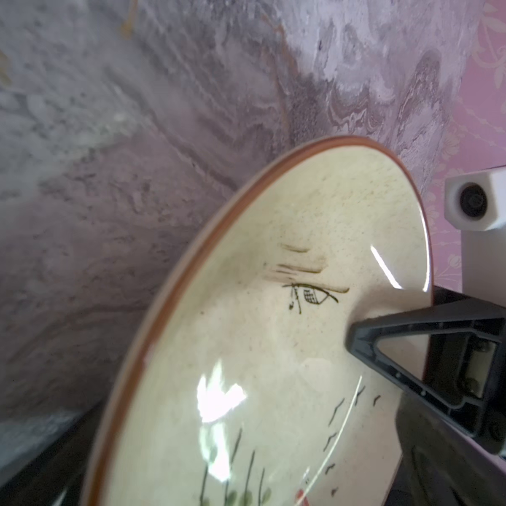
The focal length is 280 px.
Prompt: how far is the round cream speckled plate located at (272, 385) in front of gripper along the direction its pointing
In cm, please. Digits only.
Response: 3.3

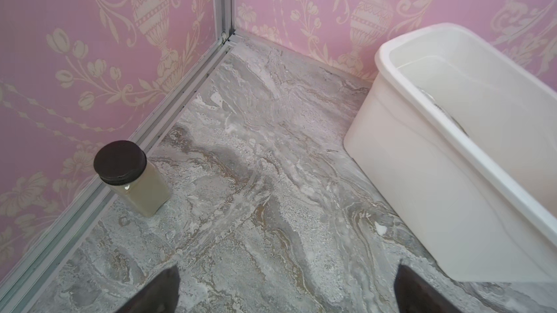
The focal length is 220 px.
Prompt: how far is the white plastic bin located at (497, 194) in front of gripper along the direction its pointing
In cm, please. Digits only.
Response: 11.9

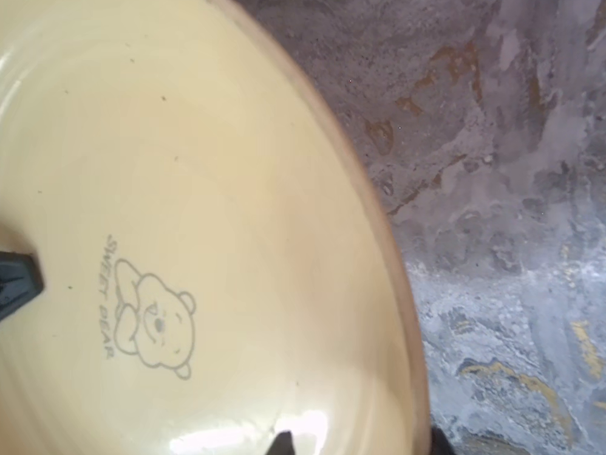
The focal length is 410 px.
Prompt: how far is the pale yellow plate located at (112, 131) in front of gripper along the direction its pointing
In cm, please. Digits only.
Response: 6.5

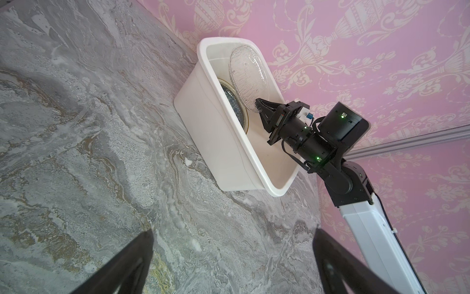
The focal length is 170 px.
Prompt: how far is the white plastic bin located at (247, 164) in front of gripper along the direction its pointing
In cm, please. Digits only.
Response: 22.4

